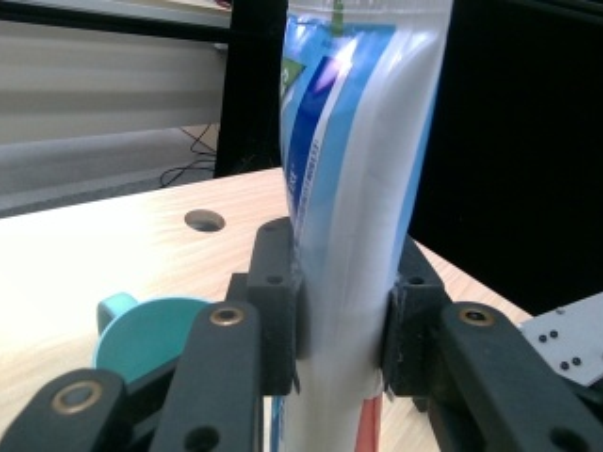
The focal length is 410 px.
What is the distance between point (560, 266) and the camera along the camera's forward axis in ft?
3.50

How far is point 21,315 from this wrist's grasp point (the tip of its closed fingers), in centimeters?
31.6

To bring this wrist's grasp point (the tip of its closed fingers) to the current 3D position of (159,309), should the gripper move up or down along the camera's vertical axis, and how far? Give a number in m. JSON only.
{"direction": "down", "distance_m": 0.041}

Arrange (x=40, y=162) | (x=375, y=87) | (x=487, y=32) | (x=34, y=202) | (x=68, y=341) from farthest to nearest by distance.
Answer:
(x=40, y=162) → (x=34, y=202) → (x=487, y=32) → (x=68, y=341) → (x=375, y=87)

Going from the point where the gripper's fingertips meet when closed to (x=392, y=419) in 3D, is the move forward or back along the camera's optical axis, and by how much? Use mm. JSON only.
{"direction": "forward", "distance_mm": 222}

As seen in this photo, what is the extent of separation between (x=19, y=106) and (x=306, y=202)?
1.54 metres

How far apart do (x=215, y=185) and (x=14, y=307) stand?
1.019ft

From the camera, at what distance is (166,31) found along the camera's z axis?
3.513 feet

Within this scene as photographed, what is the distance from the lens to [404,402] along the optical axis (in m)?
0.35

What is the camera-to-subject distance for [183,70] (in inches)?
65.96

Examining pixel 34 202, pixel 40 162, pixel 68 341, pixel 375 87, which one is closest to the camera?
pixel 375 87

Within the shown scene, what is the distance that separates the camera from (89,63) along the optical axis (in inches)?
53.75

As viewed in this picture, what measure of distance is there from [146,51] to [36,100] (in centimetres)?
42.4

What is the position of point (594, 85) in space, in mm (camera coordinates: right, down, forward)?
(646, -310, 913)

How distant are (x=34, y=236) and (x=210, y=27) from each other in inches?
38.19

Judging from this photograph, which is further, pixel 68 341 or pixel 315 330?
pixel 68 341

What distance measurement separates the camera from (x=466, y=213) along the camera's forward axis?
1197 mm

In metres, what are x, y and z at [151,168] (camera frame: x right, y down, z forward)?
(-0.703, -0.270, 1.898)

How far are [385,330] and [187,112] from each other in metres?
1.87

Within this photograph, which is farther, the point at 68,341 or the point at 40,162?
the point at 40,162

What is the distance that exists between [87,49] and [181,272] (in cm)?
126.6

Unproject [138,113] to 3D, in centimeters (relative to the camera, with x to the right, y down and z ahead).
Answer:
(-65.4, -45.0, 161.8)

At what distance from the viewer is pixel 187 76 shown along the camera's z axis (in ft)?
5.58

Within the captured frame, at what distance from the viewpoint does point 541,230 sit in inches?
42.23

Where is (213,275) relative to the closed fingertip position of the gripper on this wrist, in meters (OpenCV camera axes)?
(-0.098, 0.044, 0.311)

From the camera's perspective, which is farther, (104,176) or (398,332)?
(104,176)

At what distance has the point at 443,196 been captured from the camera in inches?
48.33
